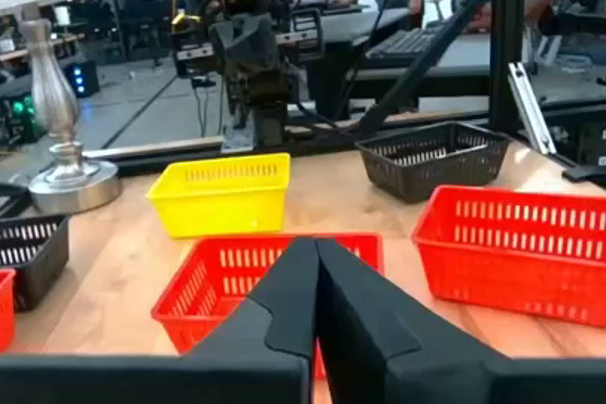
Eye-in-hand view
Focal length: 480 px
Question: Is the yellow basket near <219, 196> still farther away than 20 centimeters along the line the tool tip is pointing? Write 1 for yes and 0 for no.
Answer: 1

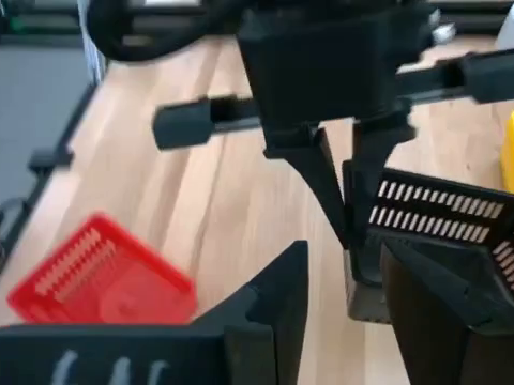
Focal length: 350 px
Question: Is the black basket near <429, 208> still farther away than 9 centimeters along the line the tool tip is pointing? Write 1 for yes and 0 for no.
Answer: 1

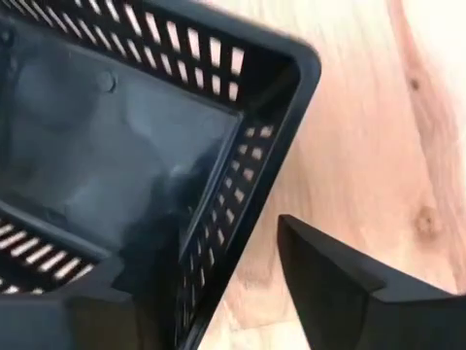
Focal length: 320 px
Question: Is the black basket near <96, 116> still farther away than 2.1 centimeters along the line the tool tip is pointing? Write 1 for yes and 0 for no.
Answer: 1

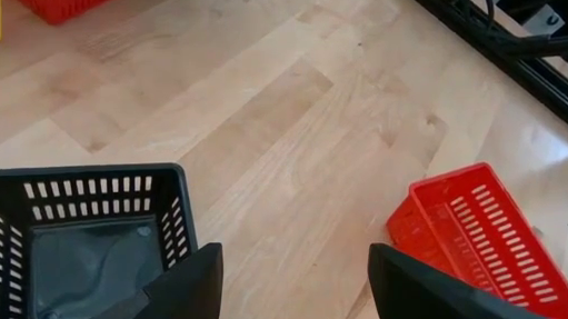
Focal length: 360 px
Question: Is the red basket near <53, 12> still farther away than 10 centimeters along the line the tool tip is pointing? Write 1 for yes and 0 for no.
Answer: 1

